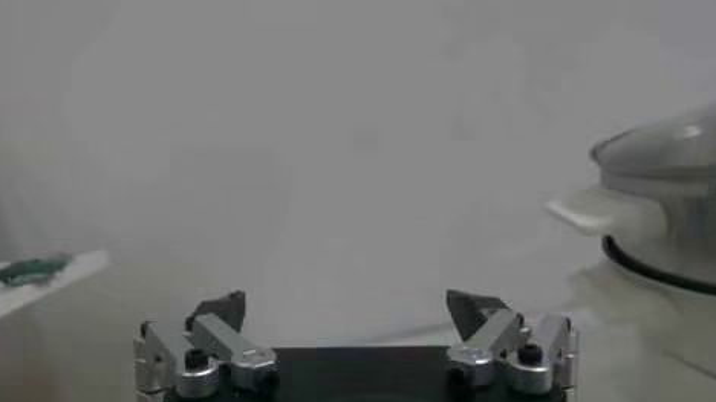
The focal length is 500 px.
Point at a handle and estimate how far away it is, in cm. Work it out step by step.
Location: (600, 211)
Edges: (546, 206), (665, 217)
Span in pixels = √((665 − 546)² + (217 − 206)²) = 120 px
Actual span ≈ 7.5 cm
Depth = focal length × actual span ÷ span in pixels = 500 × 7.5 ÷ 120 = 31.2 cm
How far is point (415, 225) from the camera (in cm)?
64.8
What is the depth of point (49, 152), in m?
0.702
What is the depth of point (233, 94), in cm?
65.5
